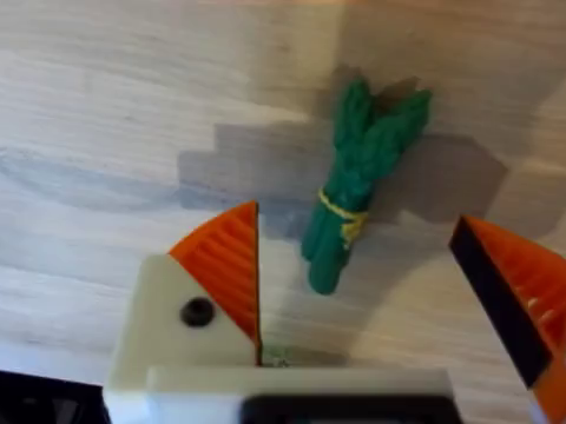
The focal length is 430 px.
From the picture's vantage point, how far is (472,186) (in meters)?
0.204

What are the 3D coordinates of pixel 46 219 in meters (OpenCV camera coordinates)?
(-0.127, 0.004, 0.222)

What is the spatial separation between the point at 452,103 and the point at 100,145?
6.02 inches

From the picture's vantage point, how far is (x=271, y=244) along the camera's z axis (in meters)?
0.229

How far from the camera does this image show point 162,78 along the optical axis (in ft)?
0.568

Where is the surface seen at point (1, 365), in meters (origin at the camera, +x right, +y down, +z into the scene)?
(-0.220, 0.121, 0.319)

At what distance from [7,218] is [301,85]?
172 mm

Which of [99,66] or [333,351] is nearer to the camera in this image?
[99,66]

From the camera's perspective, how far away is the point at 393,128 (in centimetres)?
15.8

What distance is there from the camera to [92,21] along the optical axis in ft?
0.523

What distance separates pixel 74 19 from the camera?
159mm

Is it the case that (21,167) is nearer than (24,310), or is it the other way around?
(21,167)

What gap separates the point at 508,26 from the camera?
0.160 m

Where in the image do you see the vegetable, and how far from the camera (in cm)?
(360, 181), 17.4 cm

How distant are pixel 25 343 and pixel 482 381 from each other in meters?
0.326

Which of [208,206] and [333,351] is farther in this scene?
[333,351]

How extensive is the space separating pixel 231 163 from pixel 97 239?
94mm

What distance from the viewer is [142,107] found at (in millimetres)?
181
